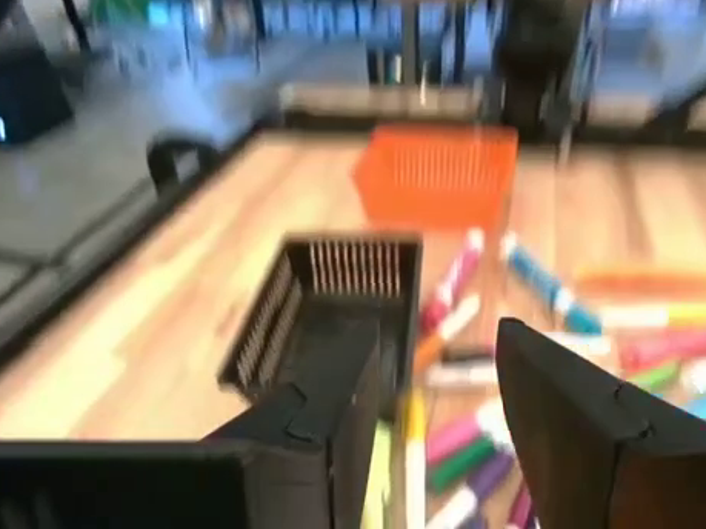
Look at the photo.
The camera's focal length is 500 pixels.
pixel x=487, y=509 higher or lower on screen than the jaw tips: lower
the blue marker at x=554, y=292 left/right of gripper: right
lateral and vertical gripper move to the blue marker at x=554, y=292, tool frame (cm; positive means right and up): +11.3, -10.4
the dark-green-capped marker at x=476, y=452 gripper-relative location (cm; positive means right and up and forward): +3.7, -15.4, +14.0
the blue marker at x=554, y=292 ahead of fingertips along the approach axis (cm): 26.0
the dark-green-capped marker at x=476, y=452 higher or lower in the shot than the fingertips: lower
